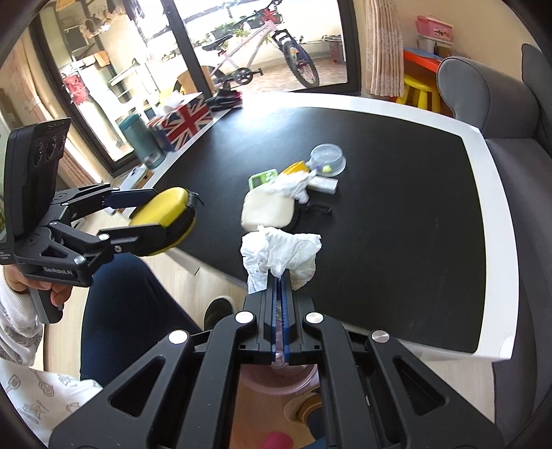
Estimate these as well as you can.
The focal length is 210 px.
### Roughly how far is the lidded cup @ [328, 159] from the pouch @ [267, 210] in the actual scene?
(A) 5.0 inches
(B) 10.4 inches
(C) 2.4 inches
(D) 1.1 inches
A

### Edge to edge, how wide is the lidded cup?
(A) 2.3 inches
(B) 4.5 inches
A

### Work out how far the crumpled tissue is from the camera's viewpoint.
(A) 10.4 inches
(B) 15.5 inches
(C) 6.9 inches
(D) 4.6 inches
D

